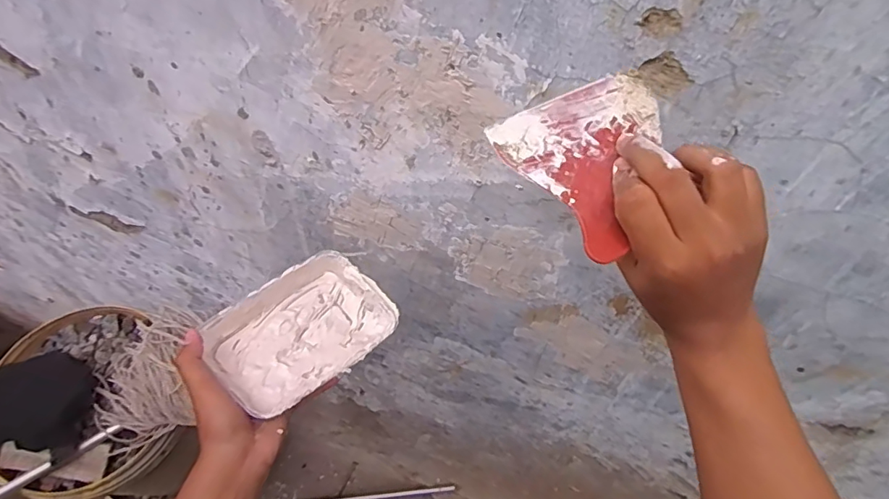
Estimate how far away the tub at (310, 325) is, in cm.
51.4
